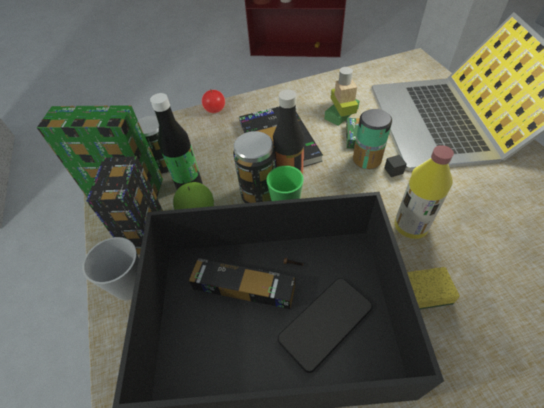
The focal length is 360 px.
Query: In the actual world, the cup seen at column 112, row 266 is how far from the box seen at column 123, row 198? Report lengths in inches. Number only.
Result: 6.2
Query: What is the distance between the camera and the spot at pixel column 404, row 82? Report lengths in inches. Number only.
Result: 39.0
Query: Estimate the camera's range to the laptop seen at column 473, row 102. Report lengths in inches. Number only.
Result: 35.3
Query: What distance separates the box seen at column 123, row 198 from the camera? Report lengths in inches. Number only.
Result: 22.4
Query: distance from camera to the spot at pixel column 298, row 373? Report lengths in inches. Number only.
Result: 21.7
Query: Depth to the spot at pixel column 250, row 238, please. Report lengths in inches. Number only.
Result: 27.1
